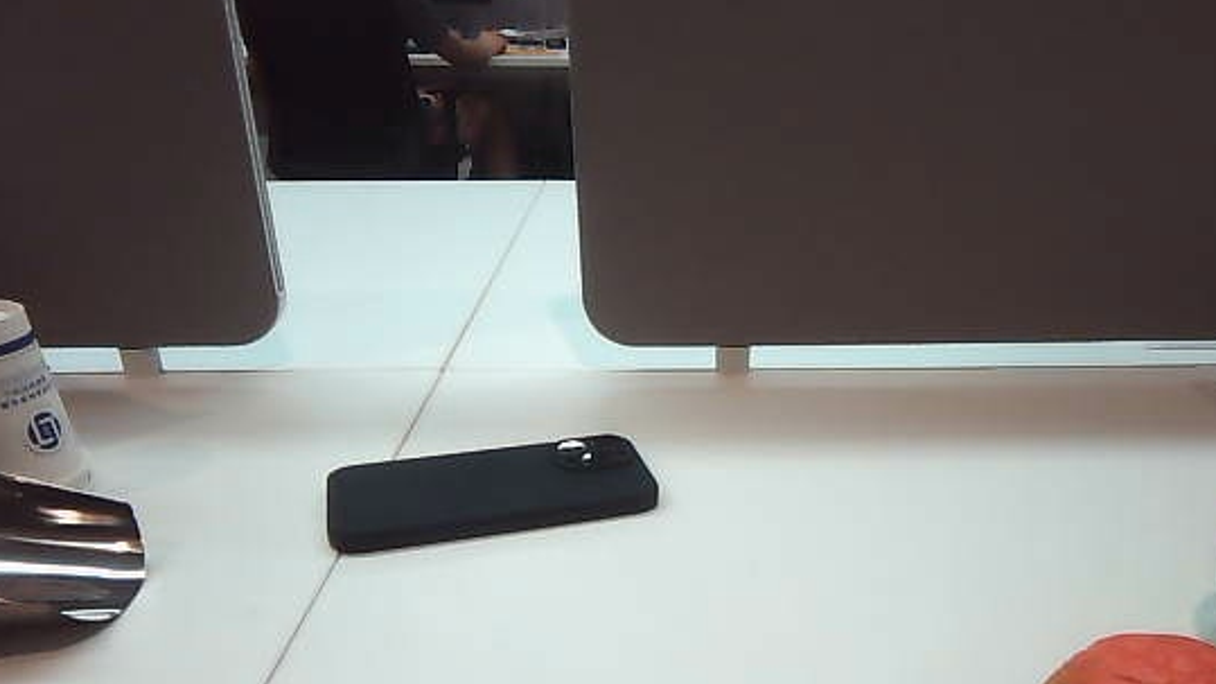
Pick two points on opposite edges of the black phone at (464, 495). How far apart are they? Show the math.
True span ≈ 16.1 cm
Edges: (327, 513), (649, 473)
Span in pixels = √((649 − 327)² + (513 − 473)²) = 324 px
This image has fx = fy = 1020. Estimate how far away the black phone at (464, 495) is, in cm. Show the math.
Distance from the camera = focal length × true span / span in pixels = 1020 × 16.1 / 324 = 50.7 cm
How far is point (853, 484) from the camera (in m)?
0.551
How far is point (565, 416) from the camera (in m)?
0.637
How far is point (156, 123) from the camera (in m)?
0.600
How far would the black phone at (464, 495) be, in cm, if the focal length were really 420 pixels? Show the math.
Distance from the camera = focal length × true span / span in pixels = 420 × 16.1 / 324 = 20.9 cm
